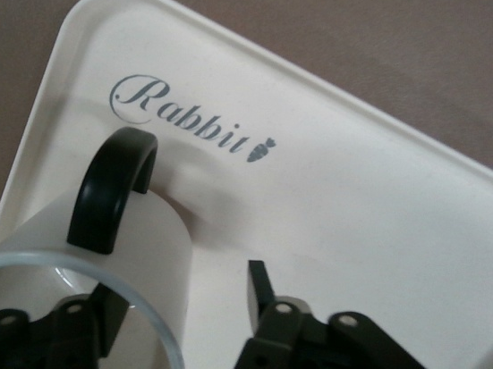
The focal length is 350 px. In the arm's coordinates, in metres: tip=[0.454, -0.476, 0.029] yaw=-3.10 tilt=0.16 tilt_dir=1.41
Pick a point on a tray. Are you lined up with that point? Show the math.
Tray: at (364, 216)
Where the gripper would land: (190, 272)
Offset right in the image ≈ 0.094 m
Offset up in the image ≈ 0.022 m
Image right, in the arm's axes = (cos(yaw), sin(yaw)) = (cos(-3.10), sin(-3.10)) = (-0.999, -0.042)
Image up, in the arm's axes = (-sin(yaw), cos(yaw)) = (0.042, -0.999)
Move = offset right × image right + offset up × image up = 0.094 × (-0.999, -0.042) + 0.022 × (0.042, -0.999) = (-0.093, -0.026) m
Target = tip + move = (0.454, -0.476) + (-0.093, -0.026) = (0.361, -0.502) m
Length of the move = √((-0.093)² + (-0.026)²) = 0.097 m
Lined up (within 0.02 m)? 0.097 ≥ 0.02, so no
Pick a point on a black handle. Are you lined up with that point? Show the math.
Black handle: at (120, 168)
Where the gripper would land: (190, 272)
Offset right in the image ≈ -0.016 m
Offset up in the image ≈ 0.070 m
Image right, in the arm's axes = (cos(yaw), sin(yaw)) = (cos(-3.10), sin(-3.10)) = (-0.999, -0.042)
Image up, in the arm's axes = (-sin(yaw), cos(yaw)) = (0.042, -0.999)
Move = offset right × image right + offset up × image up = -0.016 × (-0.999, -0.042) + 0.070 × (0.042, -0.999) = (0.019, -0.069) m
Target = tip + move = (0.454, -0.476) + (0.019, -0.069) = (0.473, -0.545) m
Length of the move = √(0.019² + (-0.069)²) = 0.072 m
Lined up (within 0.02 m)? 0.072 ≥ 0.02, so no
